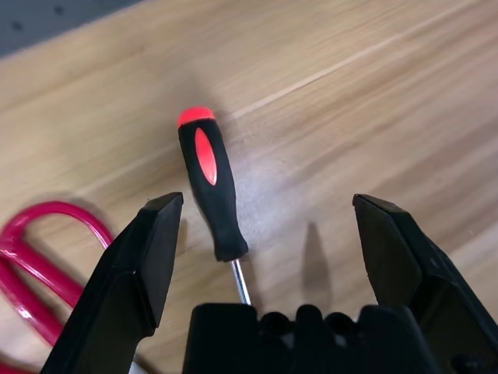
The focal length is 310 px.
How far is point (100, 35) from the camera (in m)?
0.195
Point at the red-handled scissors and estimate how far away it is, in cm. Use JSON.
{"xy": [31, 264], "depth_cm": 16.2}
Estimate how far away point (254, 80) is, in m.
0.195
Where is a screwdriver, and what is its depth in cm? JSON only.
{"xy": [211, 188], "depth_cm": 16.4}
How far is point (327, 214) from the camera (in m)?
0.180
